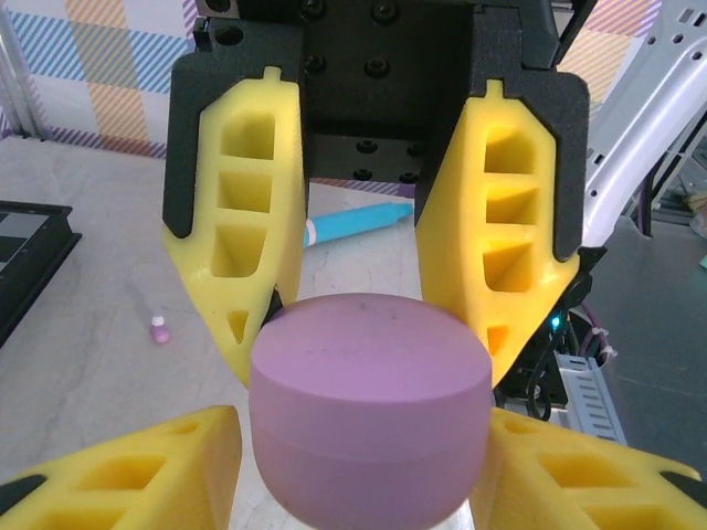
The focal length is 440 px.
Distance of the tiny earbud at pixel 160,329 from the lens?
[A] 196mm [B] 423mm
B
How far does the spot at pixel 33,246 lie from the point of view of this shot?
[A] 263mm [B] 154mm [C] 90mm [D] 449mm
D
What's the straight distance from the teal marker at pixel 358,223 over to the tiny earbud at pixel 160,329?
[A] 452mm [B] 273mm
B
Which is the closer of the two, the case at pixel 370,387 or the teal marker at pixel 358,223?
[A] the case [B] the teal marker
A
